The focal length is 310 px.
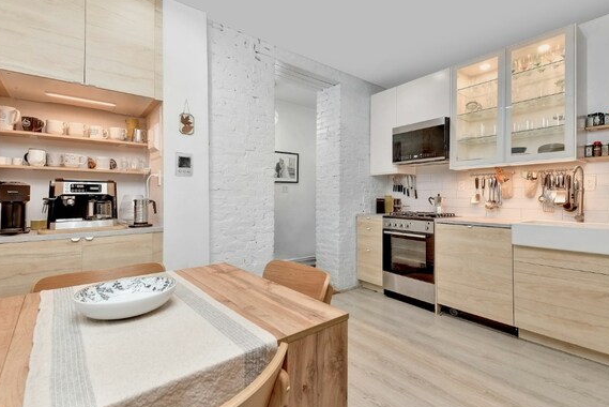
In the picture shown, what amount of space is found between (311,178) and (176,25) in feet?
10.5

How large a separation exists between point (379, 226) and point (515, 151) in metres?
1.48

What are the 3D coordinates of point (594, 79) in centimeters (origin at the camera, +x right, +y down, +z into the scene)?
(233, -99, 240)

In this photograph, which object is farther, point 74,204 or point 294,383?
point 74,204

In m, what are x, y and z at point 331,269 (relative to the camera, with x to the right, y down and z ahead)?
(0.33, 0.79, 3.67)

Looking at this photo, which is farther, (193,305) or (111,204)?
(111,204)

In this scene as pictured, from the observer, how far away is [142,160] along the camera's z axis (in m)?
2.80

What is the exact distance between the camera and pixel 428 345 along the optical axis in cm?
228

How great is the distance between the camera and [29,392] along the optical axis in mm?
577

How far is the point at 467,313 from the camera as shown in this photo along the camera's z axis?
2787 mm

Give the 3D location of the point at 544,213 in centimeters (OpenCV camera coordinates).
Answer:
(215, 9, 268)

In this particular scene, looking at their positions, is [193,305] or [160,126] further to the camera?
[160,126]

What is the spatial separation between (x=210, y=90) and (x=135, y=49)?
60 centimetres

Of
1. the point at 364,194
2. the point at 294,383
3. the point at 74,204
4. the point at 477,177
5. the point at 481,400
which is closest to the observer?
the point at 294,383

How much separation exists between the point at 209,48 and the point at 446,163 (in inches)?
103

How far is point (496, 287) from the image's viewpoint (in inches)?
96.7

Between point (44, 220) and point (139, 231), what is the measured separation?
71 centimetres

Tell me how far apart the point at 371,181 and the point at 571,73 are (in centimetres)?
216

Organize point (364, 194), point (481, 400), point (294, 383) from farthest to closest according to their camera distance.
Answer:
point (364, 194)
point (481, 400)
point (294, 383)

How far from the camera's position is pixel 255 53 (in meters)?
2.93

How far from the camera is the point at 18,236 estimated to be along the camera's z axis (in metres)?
1.85

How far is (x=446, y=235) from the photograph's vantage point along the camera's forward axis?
9.23 feet

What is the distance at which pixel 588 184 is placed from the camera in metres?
2.44
